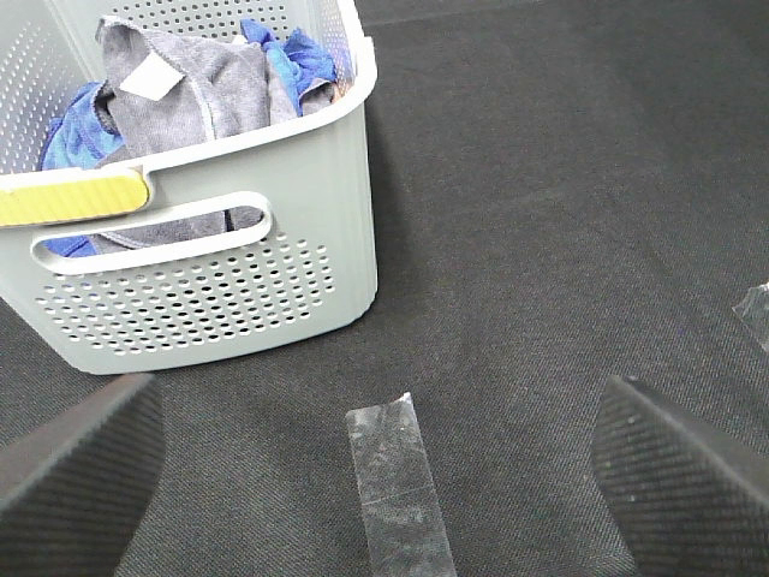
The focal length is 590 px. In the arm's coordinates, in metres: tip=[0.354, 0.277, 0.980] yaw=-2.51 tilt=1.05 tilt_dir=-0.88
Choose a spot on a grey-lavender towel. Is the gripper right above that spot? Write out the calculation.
Grey-lavender towel: pixel (192, 84)
Where the gripper would land: below the picture
Gap right in the picture ≈ -0.143 m
Gap up in the picture ≈ 0.309 m
Picture right, in the arm's axes = (cos(yaw), sin(yaw)) = (cos(-2.51), sin(-2.51)) = (-0.807, -0.590)
Picture up, in the arm's axes = (-sin(yaw), cos(yaw)) = (0.590, -0.807)
Move = gap right · picture right + gap up · picture up = -0.143 · (-0.807, -0.590) + 0.309 · (0.590, -0.807) = (0.298, -0.165) m
New position = tip + move = (0.354, 0.277) + (0.298, -0.165) = (0.652, 0.112) m
Length of the move = √(0.298² + (-0.165)²) = 0.341 m
Lined up (within 0.02 m)? 0.341 ≥ 0.02, so no
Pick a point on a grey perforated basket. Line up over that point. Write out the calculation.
Grey perforated basket: pixel (240, 301)
Where the gripper would land: below the picture
Gap right in the picture ≈ -0.102 m
Gap up in the picture ≈ 0.161 m
Picture right, in the arm's axes = (cos(yaw), sin(yaw)) = (cos(-2.51), sin(-2.51)) = (-0.807, -0.590)
Picture up, in the arm's axes = (-sin(yaw), cos(yaw)) = (0.590, -0.807)
Move = gap right · picture right + gap up · picture up = -0.102 · (-0.807, -0.590) + 0.161 · (0.590, -0.807) = (0.177, -0.070) m
New position = tip + move = (0.354, 0.277) + (0.177, -0.070) = (0.531, 0.207) m
Length of the move = √(0.177² + (-0.070)²) = 0.190 m
Already lined up (within 0.02 m)? 0.190 ≥ 0.02, so no
